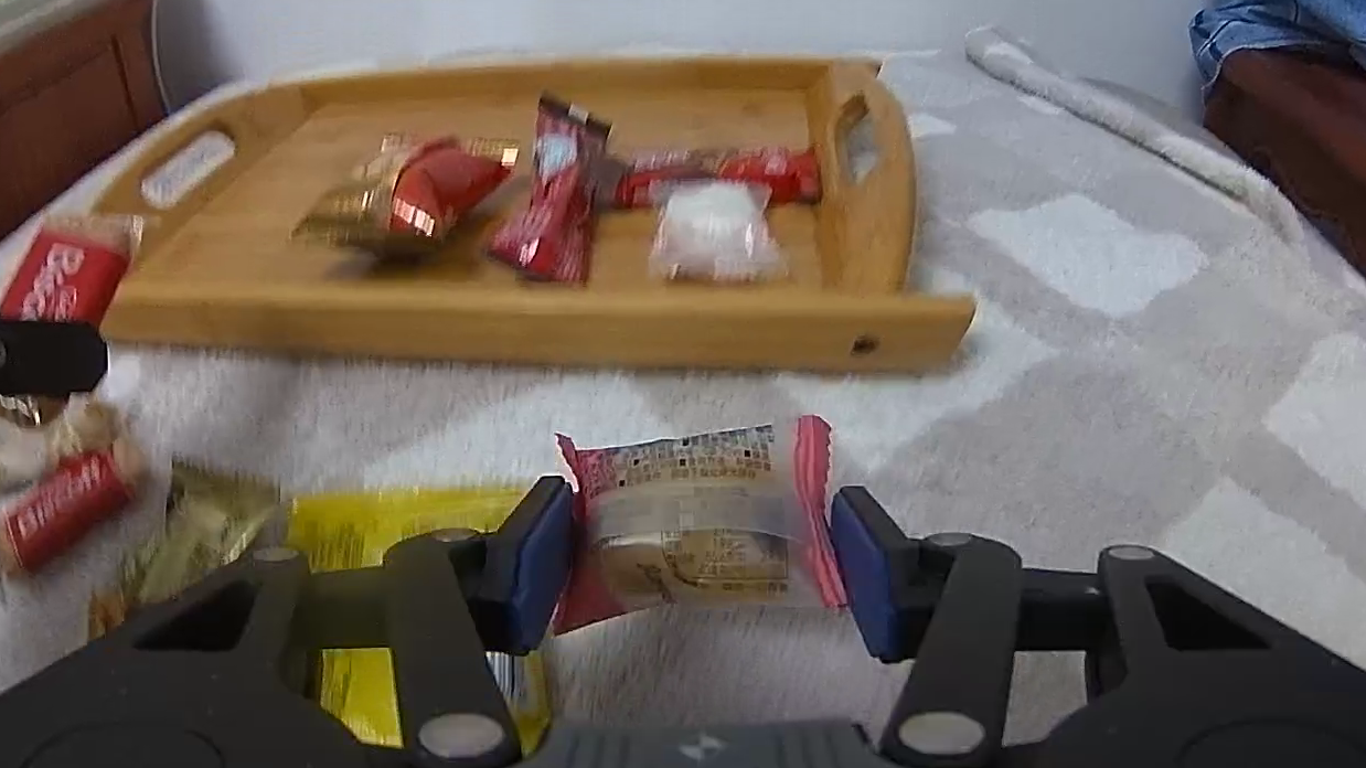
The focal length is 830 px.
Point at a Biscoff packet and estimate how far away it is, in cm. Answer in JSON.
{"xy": [723, 515], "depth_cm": 13.4}
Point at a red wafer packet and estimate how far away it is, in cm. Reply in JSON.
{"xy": [545, 242], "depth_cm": 27.2}
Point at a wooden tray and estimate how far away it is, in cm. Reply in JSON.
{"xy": [845, 291], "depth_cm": 23.8}
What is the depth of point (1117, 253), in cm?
31.4
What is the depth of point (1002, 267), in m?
0.301
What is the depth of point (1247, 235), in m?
0.324
